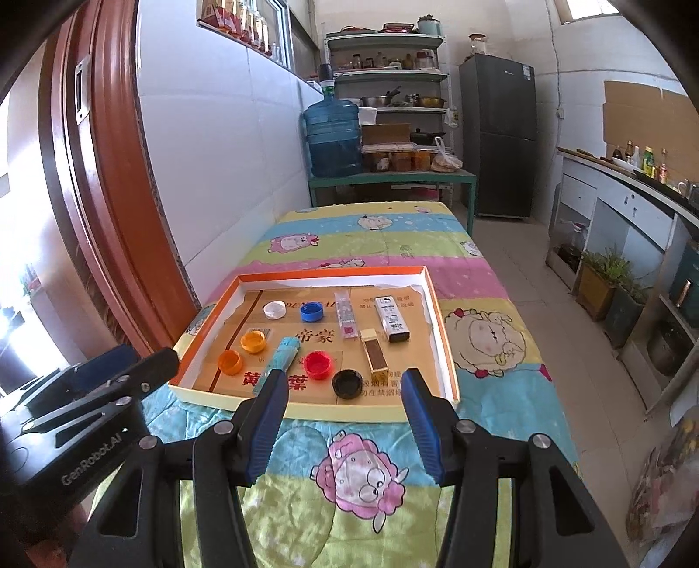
[request] Could you estimate how far the black cap at [347, 384] is from the camera? Roughly is fine.
[reply] About 26cm.
[request] How much is the distance from the tray at [437, 325] to the quilt-covered worktop at [349, 502]? Roughly is fine.
[reply] About 21cm.
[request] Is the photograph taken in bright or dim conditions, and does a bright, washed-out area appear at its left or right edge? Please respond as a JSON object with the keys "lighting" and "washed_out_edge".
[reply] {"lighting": "bright", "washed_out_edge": "left"}
[request] Compare the spot at pixel [191, 309] with the tray at [437, 325]: which one is closer to the camera?
[reply] The tray at [437, 325].
[request] Which of the quilt-covered worktop at [349, 502] or the tiled wall at [227, 174] is the shorter distance from the camera?
[reply] The quilt-covered worktop.
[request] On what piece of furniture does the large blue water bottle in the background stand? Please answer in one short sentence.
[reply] The large blue water bottle stands on a green table.
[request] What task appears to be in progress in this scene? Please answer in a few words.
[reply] Picking up or sorting small objects.
